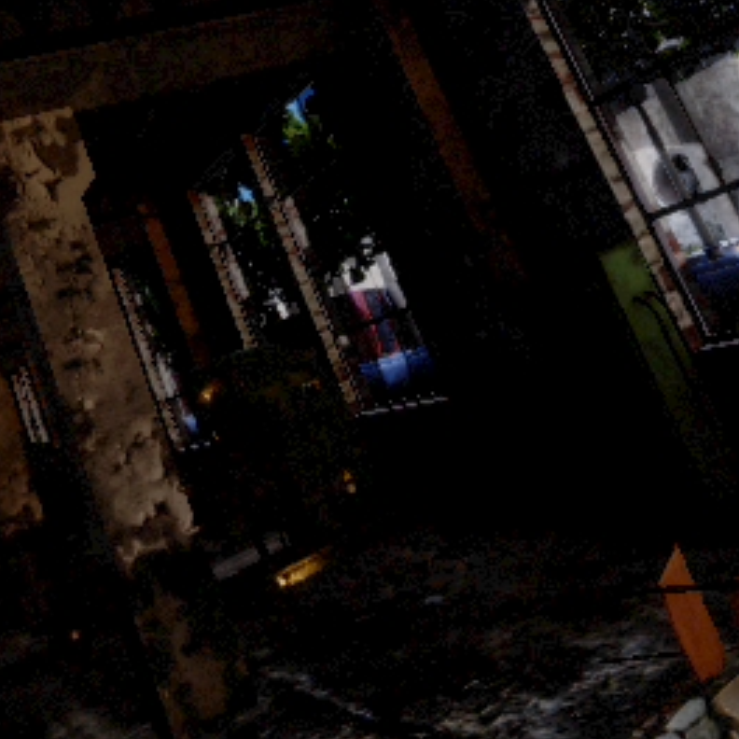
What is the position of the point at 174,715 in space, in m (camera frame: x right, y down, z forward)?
(-1.18, 1.92, 5.61)

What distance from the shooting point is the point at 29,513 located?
1092 cm

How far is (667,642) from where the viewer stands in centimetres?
486

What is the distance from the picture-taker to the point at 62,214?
560cm

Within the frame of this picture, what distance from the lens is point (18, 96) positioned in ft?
18.3

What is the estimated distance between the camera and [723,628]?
4.80 m

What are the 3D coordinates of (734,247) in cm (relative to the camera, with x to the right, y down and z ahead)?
(653, -248, 1781)

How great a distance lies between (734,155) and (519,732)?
28.5 meters

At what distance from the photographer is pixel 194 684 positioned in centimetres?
569

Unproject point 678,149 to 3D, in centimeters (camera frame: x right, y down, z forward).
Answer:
(974, -740, 3020)

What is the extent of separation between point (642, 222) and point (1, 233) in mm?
4073

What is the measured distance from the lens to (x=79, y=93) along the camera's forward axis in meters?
5.84

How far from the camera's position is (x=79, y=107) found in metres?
5.86

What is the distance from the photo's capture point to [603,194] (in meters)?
5.81
